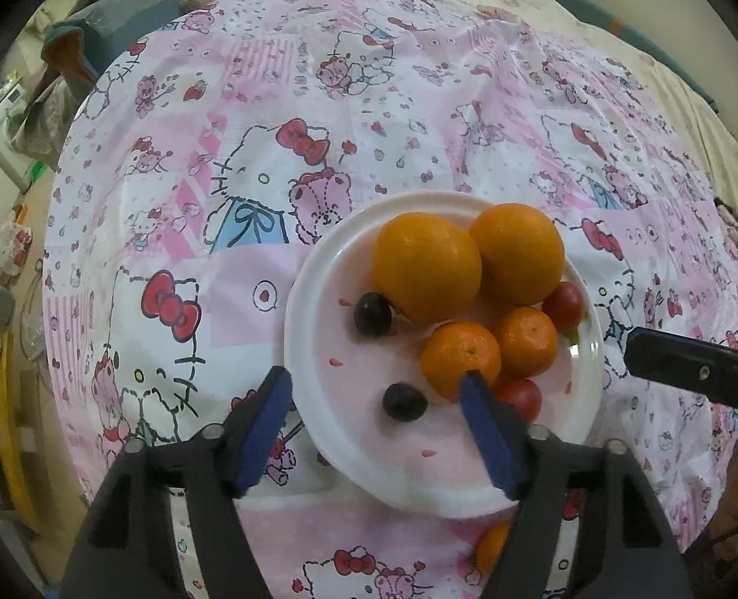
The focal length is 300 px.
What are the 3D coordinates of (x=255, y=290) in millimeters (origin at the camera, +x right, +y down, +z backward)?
(-65, -5, -160)

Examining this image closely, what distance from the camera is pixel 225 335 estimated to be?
0.481 ft

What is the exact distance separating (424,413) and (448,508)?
0.057 metres

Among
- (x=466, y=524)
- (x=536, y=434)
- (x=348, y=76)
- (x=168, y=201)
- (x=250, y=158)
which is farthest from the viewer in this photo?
(x=348, y=76)

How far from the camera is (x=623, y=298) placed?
174 mm

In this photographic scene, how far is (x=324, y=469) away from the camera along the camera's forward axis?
135 millimetres

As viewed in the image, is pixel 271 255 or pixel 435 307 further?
pixel 271 255

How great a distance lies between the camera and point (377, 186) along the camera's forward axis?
0.197m

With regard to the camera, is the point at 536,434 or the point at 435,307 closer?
the point at 536,434

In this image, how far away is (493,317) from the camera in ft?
0.535

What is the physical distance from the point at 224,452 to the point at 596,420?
21.2 cm

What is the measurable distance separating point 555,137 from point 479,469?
0.327 metres

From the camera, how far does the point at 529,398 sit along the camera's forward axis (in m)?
0.137

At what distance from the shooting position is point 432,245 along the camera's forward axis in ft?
0.450

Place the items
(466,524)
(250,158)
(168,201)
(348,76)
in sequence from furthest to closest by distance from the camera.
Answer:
1. (348,76)
2. (250,158)
3. (168,201)
4. (466,524)

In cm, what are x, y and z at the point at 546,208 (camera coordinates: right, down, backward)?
(14.4, -7.4, -20.3)

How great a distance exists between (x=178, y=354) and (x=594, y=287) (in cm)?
28.6

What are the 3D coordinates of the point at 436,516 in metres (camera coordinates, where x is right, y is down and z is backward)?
(0.031, 0.103, -0.110)

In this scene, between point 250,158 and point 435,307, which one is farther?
point 250,158

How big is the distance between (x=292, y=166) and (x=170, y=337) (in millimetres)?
144

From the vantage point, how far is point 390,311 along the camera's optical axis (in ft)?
0.525

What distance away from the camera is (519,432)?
73 millimetres

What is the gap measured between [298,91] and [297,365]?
26.9 cm
